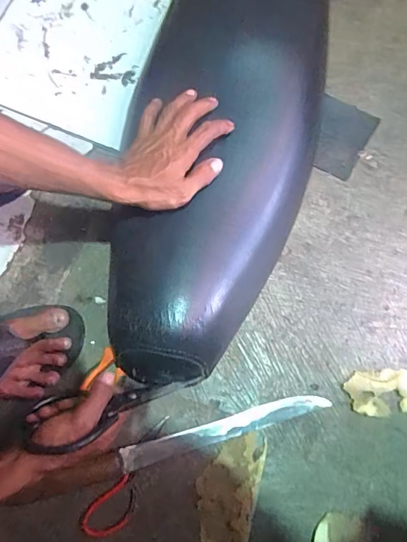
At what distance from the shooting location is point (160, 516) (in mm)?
534

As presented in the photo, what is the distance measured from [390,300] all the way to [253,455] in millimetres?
296

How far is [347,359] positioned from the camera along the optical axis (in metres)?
0.586

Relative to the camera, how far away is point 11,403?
0.565 metres

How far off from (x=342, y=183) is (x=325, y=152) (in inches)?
2.20

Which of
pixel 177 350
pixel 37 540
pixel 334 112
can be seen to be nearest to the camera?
pixel 177 350

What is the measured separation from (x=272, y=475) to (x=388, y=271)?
334mm

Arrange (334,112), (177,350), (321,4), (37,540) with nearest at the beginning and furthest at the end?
1. (177,350)
2. (37,540)
3. (321,4)
4. (334,112)

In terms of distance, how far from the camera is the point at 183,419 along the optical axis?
22.24 inches

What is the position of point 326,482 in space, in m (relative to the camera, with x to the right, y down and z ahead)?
(0.163, 0.281, 0.545)

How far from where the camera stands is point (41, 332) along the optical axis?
1.834 feet

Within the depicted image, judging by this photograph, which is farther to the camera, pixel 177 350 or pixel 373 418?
pixel 373 418

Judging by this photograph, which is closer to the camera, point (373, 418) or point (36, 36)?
point (373, 418)

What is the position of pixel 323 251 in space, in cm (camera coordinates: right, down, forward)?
(18.1, -2.9, 62.3)

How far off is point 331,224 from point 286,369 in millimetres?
230

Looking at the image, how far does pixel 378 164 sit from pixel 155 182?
0.382 meters

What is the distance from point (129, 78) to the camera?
66.7 centimetres

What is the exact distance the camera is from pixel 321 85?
590 mm

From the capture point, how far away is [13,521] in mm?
525

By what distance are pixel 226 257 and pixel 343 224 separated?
0.764 feet

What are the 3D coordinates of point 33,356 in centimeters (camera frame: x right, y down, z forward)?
(-22.6, 11.4, 55.0)

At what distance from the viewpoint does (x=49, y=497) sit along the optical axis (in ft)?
1.715

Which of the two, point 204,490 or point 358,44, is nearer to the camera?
point 204,490
